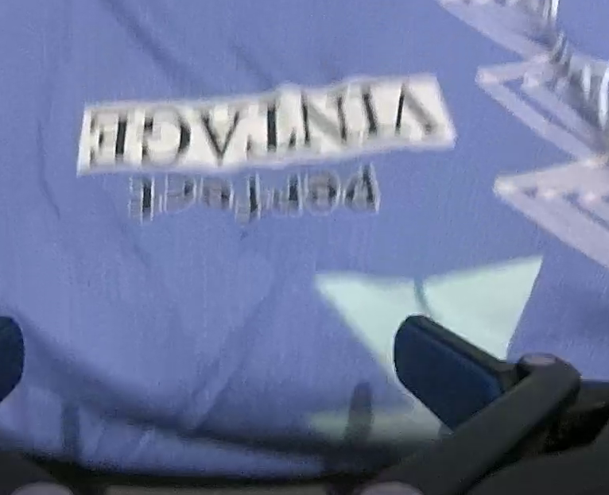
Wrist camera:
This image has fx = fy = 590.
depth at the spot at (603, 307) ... 20.5 centimetres
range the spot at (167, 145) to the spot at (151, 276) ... 6.5 centimetres
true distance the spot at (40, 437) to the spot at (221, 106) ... 16.0 centimetres
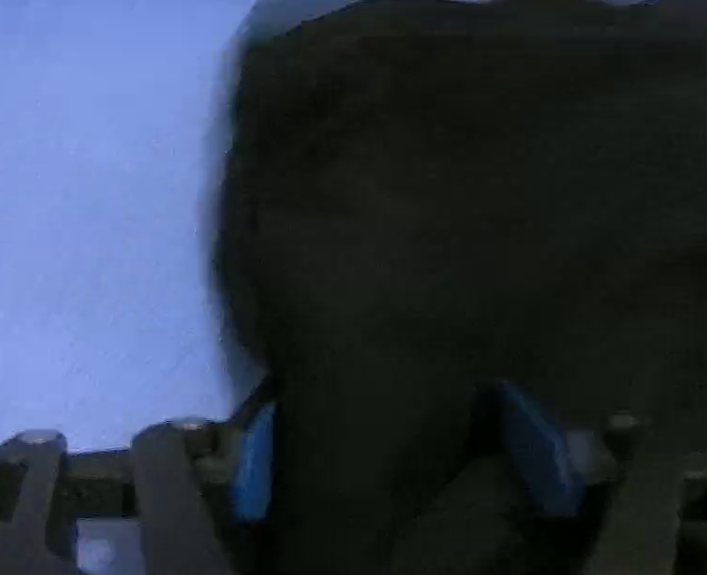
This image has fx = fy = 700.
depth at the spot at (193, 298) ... 17.8 centimetres
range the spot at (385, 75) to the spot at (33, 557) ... 13.5 centimetres
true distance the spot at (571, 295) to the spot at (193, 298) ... 9.5 centimetres
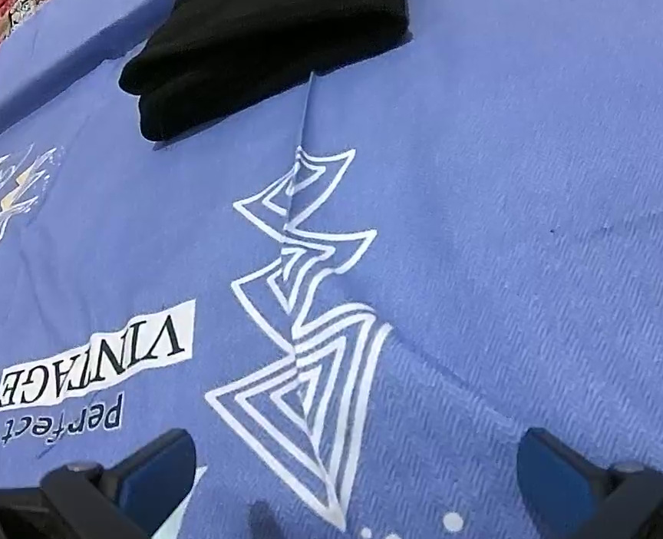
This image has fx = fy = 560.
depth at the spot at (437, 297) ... 20.8 centimetres
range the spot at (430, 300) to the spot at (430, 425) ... 5.6 centimetres
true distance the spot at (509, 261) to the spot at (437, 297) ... 3.0 centimetres
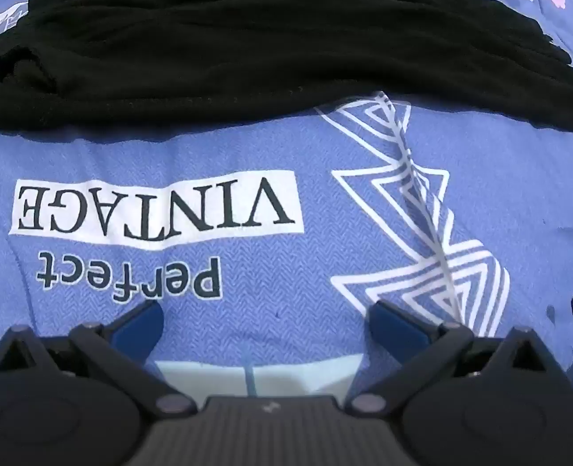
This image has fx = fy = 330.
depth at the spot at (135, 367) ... 7.0 centimetres
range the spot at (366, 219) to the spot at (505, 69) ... 22.8 centimetres
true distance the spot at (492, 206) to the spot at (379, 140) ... 7.2 centimetres
